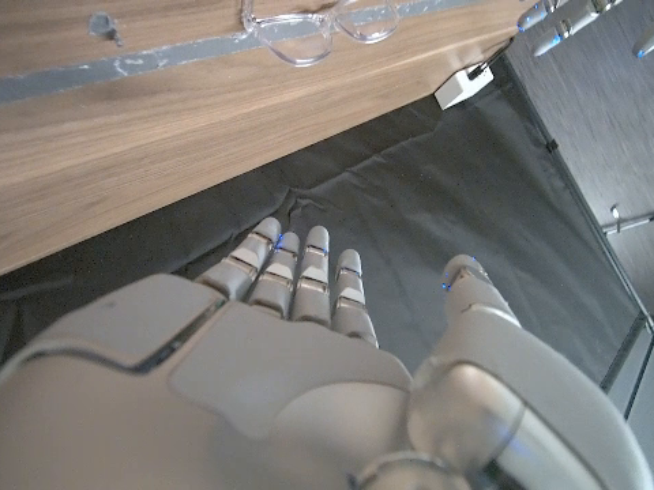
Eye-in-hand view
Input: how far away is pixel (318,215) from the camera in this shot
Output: 54.2 centimetres.
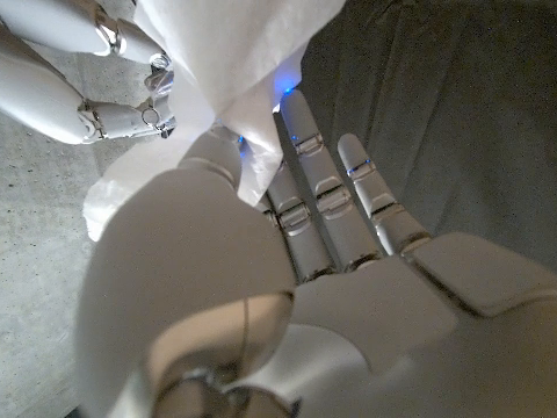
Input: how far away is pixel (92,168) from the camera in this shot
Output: 90.3 centimetres.
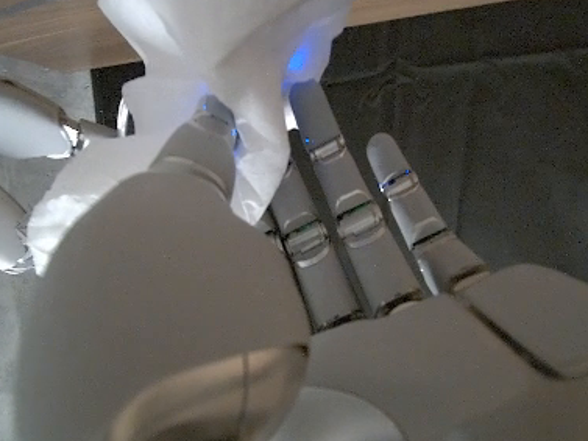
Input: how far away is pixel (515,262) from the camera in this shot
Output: 48.7 centimetres.
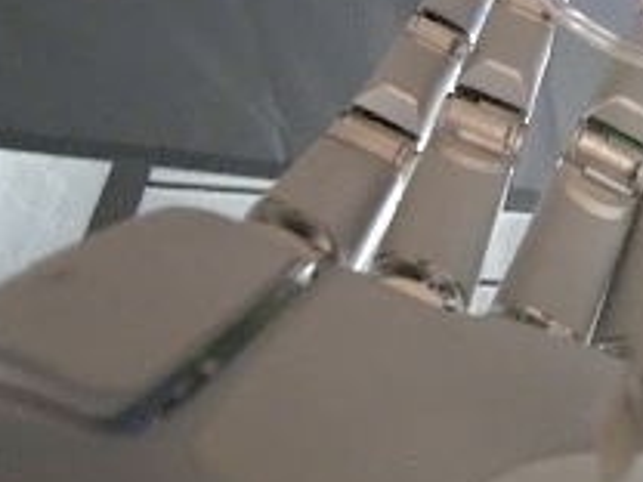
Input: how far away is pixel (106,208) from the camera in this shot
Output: 171.0 centimetres.
